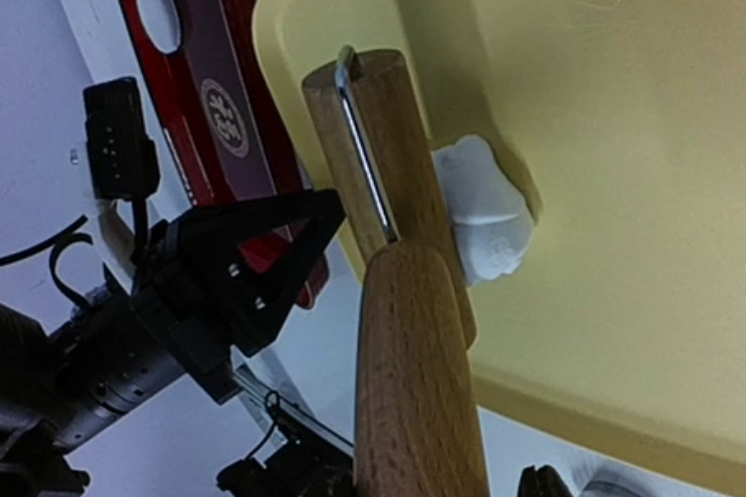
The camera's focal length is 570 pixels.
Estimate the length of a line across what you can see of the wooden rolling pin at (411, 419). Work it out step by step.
Real span ≈ 2.3 cm
Edges: (355, 423), (477, 416)
Span in pixels = sqrt((477 - 355)^2 + (423 - 416)^2) = 122 px
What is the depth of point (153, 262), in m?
0.228
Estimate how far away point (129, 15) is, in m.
0.340
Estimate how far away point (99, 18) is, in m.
0.460
